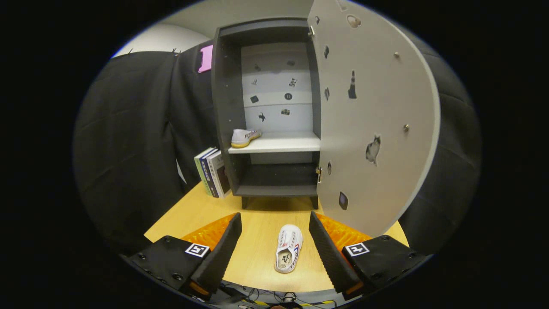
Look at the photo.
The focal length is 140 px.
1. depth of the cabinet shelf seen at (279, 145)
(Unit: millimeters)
505 millimetres
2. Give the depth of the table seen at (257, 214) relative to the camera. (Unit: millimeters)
562 millimetres
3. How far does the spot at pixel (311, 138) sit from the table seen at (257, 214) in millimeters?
437 millimetres
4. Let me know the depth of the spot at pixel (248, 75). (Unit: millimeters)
577 millimetres
